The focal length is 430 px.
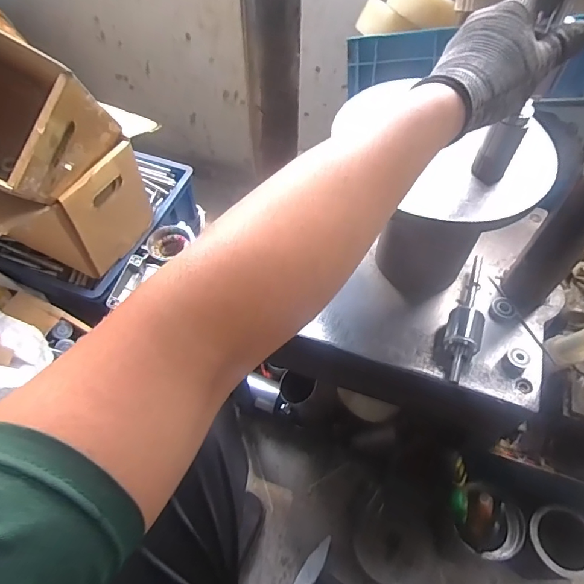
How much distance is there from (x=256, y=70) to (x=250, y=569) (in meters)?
0.848

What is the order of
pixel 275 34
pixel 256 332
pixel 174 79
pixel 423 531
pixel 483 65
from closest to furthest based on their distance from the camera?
pixel 256 332, pixel 483 65, pixel 275 34, pixel 423 531, pixel 174 79

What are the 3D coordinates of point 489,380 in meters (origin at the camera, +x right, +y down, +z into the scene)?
(0.263, 0.118, 0.579)

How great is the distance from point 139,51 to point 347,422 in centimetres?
112.2

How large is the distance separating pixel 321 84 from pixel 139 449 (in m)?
1.100

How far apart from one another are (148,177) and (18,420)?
2.905ft

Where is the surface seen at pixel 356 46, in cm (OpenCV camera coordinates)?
(11.2, -42.6, 75.4)

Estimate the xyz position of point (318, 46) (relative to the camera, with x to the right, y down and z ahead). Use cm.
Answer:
(6.3, -59.5, 105.1)

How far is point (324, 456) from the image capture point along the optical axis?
0.929m

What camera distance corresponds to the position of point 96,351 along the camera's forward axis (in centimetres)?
22.0

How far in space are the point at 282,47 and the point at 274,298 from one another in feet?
1.122

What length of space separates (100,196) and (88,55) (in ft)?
2.464

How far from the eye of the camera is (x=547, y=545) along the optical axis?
73.0 centimetres

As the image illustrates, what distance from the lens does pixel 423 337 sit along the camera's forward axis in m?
0.615

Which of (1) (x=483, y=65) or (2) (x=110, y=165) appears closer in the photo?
(1) (x=483, y=65)

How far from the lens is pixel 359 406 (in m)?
0.876

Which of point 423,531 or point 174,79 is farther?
point 174,79

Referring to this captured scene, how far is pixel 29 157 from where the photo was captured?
59.6 centimetres

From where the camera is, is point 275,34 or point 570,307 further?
point 570,307

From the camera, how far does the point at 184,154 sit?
142.9cm

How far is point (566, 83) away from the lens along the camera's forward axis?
0.666 metres

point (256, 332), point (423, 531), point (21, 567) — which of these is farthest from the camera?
point (423, 531)

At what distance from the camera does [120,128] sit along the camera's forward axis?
773 millimetres
